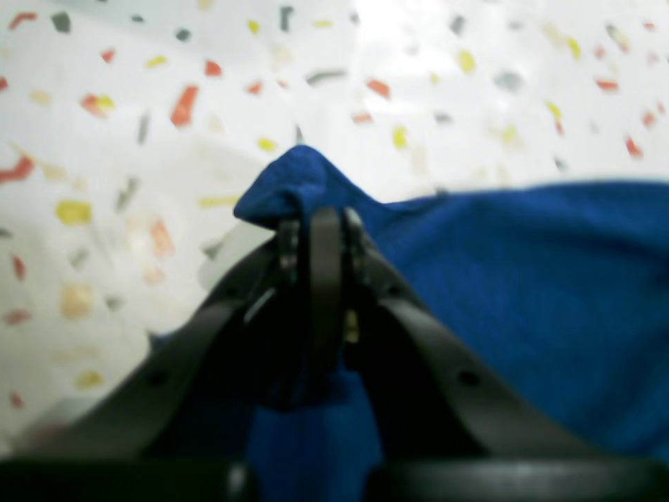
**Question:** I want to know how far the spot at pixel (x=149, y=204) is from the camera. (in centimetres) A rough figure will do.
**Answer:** 15 centimetres

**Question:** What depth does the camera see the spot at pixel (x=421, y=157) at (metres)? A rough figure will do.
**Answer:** 0.17 metres

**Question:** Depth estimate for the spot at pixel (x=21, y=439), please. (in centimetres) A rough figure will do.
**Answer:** 12 centimetres

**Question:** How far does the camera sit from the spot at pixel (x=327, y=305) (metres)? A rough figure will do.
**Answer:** 0.10 metres

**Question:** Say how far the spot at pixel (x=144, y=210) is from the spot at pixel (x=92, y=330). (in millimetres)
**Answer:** 48 millimetres

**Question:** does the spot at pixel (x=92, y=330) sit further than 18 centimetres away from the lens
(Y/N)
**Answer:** N

